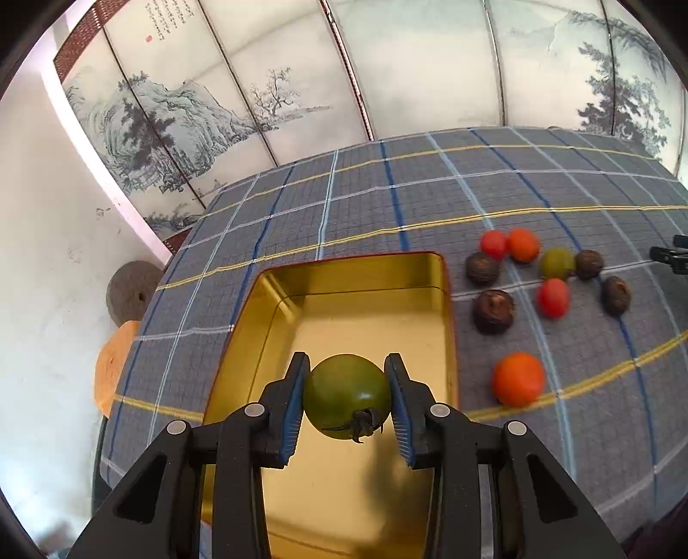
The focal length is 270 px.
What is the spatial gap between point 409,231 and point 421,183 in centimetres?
11.4

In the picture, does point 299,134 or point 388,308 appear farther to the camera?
point 299,134

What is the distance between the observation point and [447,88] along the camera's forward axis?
2.039 ft

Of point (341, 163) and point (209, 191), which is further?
point (209, 191)

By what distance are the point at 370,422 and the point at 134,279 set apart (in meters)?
1.675

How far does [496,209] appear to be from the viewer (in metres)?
0.282

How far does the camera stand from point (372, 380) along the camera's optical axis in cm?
9.2

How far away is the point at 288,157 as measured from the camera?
39.82 inches

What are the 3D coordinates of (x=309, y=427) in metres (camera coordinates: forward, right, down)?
(0.192, -0.029, 0.109)

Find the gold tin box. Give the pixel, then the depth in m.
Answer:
[356,318], 0.244 m

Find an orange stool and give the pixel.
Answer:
(114,366)

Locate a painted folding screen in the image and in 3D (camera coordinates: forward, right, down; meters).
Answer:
(300, 77), at (0.682, -0.154, -0.737)

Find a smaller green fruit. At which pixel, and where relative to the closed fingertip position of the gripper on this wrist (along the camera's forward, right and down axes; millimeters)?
(557, 263), offset (51, 191, -60)

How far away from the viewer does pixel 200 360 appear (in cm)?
26.9

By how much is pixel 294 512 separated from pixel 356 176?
46.4cm

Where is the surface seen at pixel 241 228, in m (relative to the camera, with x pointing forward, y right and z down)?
(0.434, -0.184, -0.111)

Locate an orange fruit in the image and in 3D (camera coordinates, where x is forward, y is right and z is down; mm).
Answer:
(518,379), at (140, 114, 58)

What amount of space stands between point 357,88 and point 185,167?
924 millimetres

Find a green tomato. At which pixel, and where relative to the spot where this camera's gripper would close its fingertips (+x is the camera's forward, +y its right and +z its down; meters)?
(346,395), offset (-0.043, 0.001, 0.002)

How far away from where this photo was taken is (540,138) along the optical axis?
382mm

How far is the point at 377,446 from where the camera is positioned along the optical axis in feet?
0.550

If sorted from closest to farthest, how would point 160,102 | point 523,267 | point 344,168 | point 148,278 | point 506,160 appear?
1. point 523,267
2. point 506,160
3. point 344,168
4. point 160,102
5. point 148,278

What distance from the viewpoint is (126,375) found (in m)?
0.294
